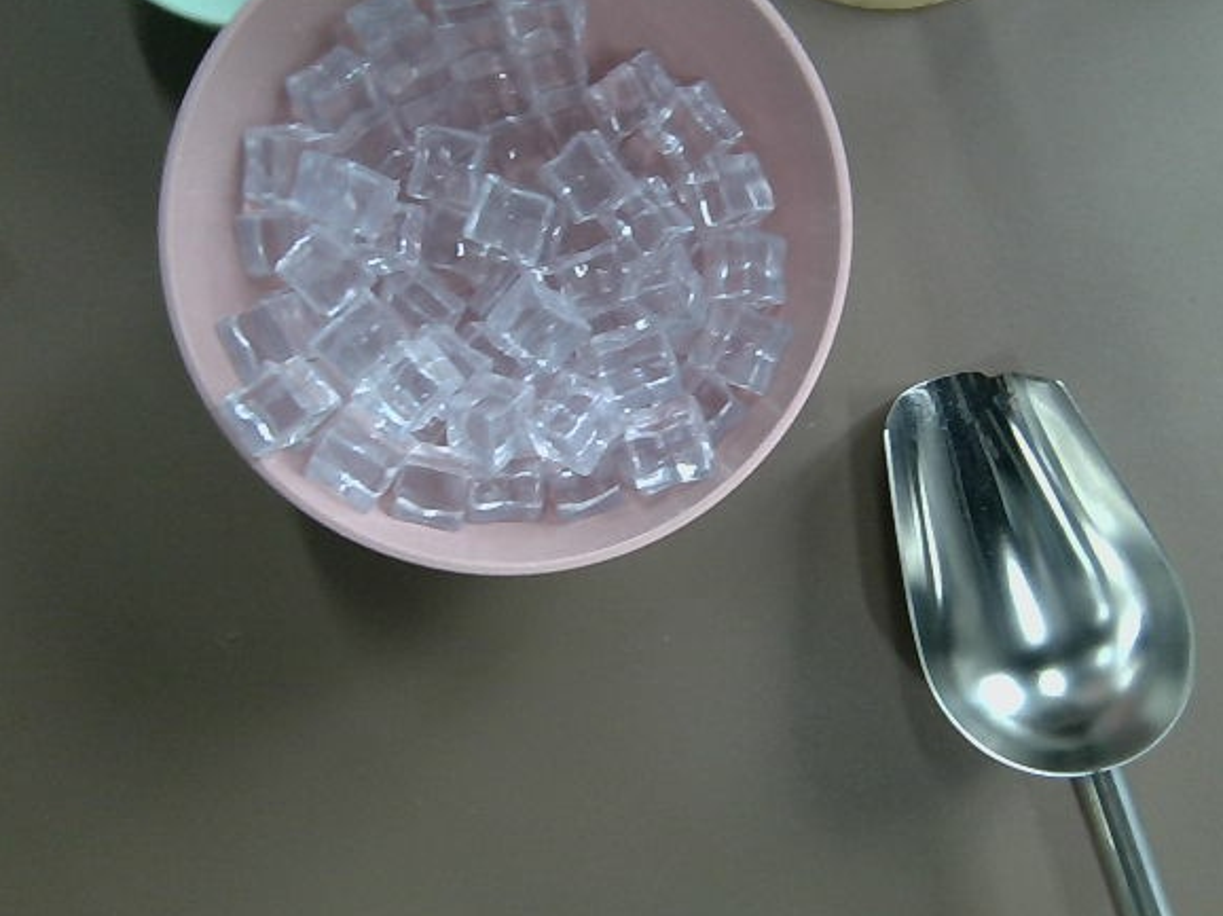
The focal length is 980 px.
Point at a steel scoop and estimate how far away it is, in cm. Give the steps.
Position in the image: (1044, 597)
Endpoints: (933, 691), (1188, 618)
Size in pixels = √((1188 - 933)² + (691 - 618)²) = 265 px
Physical size ≈ 9.6 cm
Depth = focal length · physical size / size in pixels = 980 · 9.6 / 265 = 35.5 cm
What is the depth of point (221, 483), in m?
0.375
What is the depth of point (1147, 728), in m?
0.340
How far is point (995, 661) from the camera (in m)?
0.357
